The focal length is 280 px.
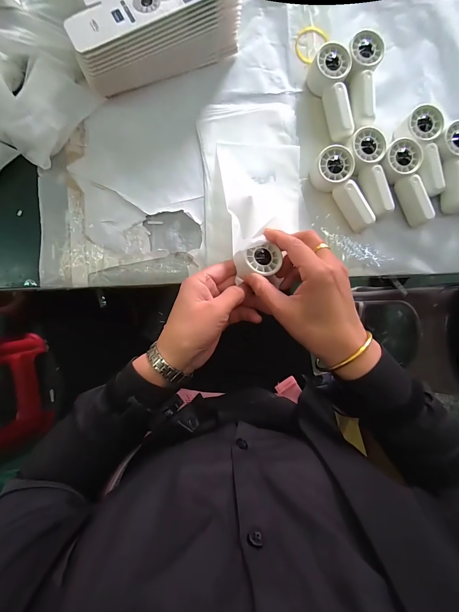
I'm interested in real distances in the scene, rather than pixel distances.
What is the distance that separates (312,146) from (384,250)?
17.1 centimetres

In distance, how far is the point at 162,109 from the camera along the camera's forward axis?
1.210 ft

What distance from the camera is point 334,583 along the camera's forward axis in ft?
0.512

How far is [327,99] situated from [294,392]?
0.395 meters

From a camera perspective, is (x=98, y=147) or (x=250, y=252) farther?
(x=98, y=147)

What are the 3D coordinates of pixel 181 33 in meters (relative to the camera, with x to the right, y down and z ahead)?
(-0.055, -0.317, 0.326)

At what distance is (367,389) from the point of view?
297 millimetres

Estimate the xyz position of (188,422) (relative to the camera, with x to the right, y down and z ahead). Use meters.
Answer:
(-0.044, 0.128, 0.306)

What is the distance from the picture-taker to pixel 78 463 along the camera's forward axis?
0.899 ft

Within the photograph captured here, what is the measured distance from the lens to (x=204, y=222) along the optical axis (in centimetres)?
36.5

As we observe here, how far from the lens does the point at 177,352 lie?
0.274m

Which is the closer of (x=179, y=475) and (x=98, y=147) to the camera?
(x=179, y=475)

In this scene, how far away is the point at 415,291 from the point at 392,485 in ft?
2.211

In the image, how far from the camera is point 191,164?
0.370m

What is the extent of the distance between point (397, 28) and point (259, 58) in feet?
0.664

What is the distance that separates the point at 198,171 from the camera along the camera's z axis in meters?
0.370

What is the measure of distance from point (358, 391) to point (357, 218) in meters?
0.214

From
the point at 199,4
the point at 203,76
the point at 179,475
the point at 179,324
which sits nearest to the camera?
the point at 179,475

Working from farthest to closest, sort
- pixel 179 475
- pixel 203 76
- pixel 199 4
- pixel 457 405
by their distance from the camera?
pixel 457 405
pixel 203 76
pixel 199 4
pixel 179 475

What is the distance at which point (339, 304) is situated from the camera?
0.260 meters

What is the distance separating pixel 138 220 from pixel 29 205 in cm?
14.0

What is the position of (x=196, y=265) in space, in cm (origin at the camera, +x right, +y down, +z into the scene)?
(-4.3, -5.2, 36.2)

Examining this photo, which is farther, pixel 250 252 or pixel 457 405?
pixel 457 405
